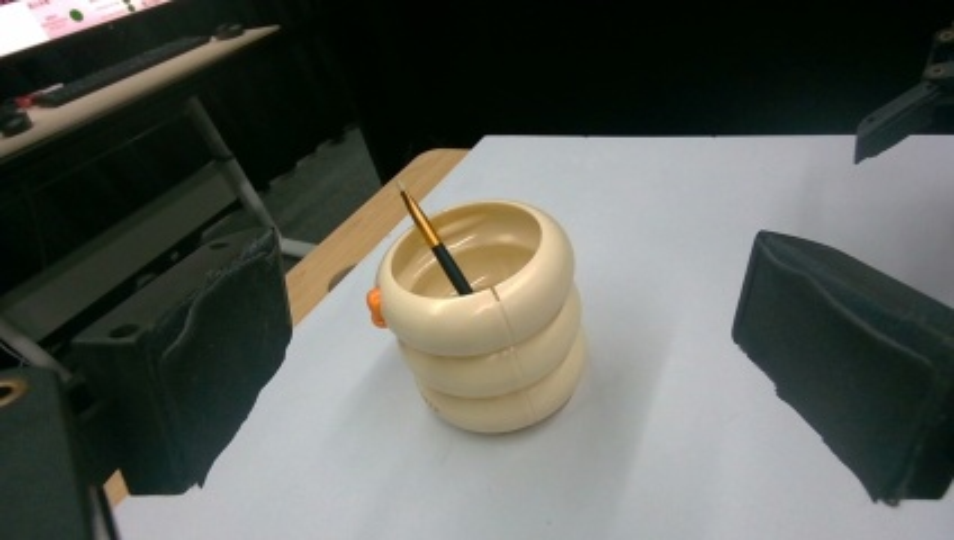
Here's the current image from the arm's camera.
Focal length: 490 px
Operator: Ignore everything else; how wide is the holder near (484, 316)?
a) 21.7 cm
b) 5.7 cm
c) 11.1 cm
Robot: c
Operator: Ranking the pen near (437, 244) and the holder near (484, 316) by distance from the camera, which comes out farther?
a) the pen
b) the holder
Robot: a
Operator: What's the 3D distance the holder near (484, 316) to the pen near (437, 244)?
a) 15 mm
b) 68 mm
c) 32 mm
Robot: b
